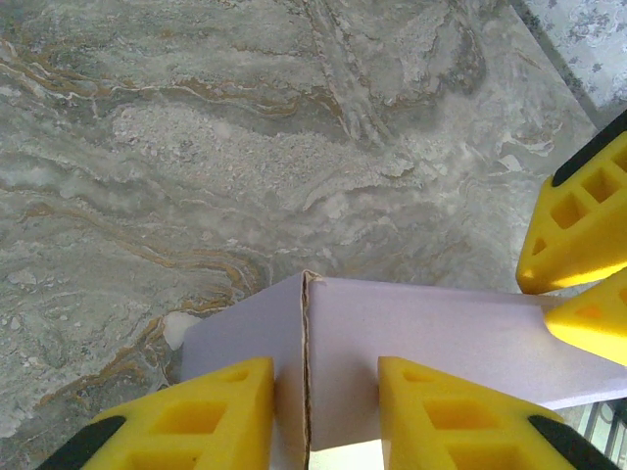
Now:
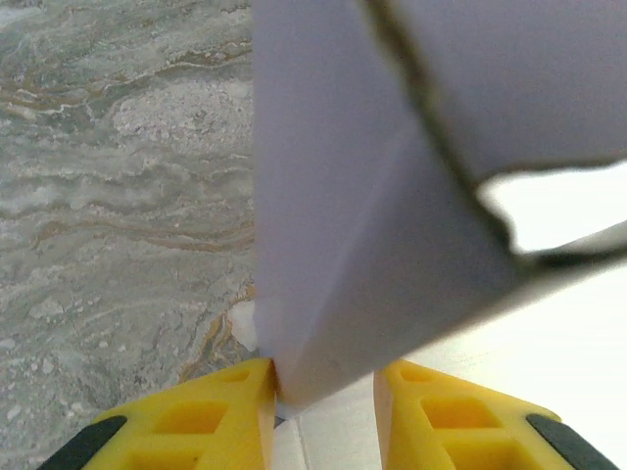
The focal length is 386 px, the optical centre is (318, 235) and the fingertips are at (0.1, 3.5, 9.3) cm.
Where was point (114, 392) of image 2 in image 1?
[64, 355]
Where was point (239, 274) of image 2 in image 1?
[180, 290]
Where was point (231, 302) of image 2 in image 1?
[169, 309]
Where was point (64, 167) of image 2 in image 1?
[61, 155]
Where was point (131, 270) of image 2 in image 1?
[98, 264]
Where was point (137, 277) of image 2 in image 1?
[102, 271]
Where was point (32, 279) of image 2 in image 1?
[15, 249]
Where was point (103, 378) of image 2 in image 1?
[57, 343]
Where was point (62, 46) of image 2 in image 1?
[83, 30]
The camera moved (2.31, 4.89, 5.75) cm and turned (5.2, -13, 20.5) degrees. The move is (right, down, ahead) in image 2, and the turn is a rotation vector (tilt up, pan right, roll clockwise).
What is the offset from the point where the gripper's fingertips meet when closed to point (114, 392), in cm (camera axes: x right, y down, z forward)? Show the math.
Same point in image 1: (64, 355)
Lens distortion: small
With the camera's turn undone = (64, 355) rotated by (-5.2, 13, -20.5) degrees = (224, 443)
Shift in x = 224 - 114 = 110 px
Pixels from centre = 224 - 318 = -94 px
Depth = (focal length * move right - pixels from centre * move ahead) / shift = (386 * 2.31 - (-94) * 5.75) / 110 = (891.66 - (-540.5)) / 110 = 1432.16 / 110 = 13.0 cm
Right of the camera ~ -7.0 cm
Down from the camera ~ 5.4 cm
From the fingertips = (right, down, depth) - fingertips = (-7.0, 5.4, 13.0) - (0.1, 3.5, 9.3) = (-7.1, 1.9, 3.7) cm
Between the fingers? no
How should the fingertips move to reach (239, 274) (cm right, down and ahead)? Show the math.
Same point in image 1: (180, 290)
Lens distortion: small
With the camera's turn undone = (180, 290) rotated by (-5.2, 13, -20.5) degrees = (302, 351)
Shift in y = 351 - 274 = 77 px
Pixels from centre = 351 - 235 = 116 px
Depth = (focal length * move down - pixels from centre * move ahead) / shift = (386 * 4.89 - 116 * 5.75) / 77 = (1887.54 - 667) / 77 = 1220.54 / 77 = 15.9 cm
Right of the camera = (x - centre x) * depth / focal length = (239 - 318) * 15.9 / 386 = -3.3 cm
Down from the camera = (y - centre y) * depth / focal length = (274 - 235) * 15.9 / 386 = 1.6 cm
From the fingertips = (right, down, depth) - fingertips = (-3.3, 1.6, 15.9) - (0.1, 3.5, 9.3) = (-3.4, -1.9, 6.6) cm
Between the fingers? no
